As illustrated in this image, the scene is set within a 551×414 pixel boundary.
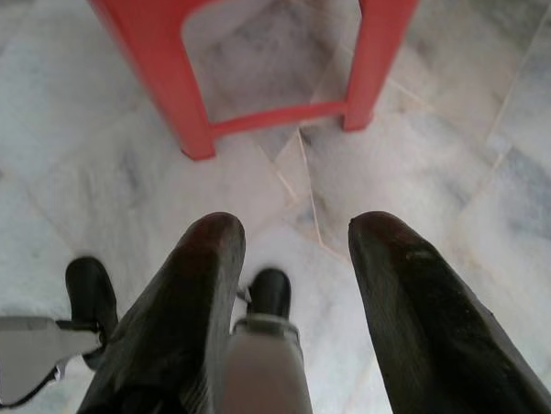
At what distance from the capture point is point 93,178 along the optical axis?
65.9cm

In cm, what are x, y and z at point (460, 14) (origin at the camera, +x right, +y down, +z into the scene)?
(33.9, -35.3, 65.8)

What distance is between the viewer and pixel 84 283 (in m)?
0.619

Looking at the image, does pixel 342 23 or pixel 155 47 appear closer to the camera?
pixel 155 47

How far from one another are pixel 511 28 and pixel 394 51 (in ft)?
1.418

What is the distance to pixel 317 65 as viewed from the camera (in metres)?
0.655

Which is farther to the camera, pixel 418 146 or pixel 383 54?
pixel 418 146

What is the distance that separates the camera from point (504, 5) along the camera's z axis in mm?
658

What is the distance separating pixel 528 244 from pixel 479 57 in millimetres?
346

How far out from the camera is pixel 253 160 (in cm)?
65.2

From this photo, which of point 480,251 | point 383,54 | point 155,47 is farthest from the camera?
point 480,251

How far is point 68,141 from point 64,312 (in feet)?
0.992

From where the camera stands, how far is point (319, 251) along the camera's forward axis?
2.113 feet

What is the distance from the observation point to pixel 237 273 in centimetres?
9.3

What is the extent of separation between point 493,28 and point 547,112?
180 mm

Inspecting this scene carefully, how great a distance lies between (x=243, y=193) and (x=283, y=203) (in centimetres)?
7.3

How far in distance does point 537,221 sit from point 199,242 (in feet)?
2.424

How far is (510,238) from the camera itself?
640 mm

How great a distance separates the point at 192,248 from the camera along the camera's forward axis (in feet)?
0.248

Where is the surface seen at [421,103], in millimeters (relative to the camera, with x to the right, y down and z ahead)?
(261, -186, 651)

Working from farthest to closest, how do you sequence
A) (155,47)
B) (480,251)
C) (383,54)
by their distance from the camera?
(480,251) > (383,54) > (155,47)

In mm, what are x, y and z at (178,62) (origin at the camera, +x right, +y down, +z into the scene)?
(-90, -133, 338)
